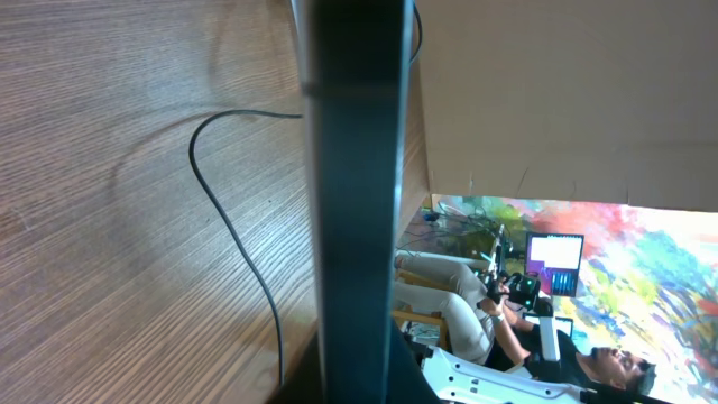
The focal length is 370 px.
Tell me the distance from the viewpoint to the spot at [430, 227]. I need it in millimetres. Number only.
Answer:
2541
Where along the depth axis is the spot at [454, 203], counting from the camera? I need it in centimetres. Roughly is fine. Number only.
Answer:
248
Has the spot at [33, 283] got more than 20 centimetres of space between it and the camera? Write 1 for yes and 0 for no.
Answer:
1
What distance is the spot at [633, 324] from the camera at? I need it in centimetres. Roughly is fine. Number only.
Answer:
237
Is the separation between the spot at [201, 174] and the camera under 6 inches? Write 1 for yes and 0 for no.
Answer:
0
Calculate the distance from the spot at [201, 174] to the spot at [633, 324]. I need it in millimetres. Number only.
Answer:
2929
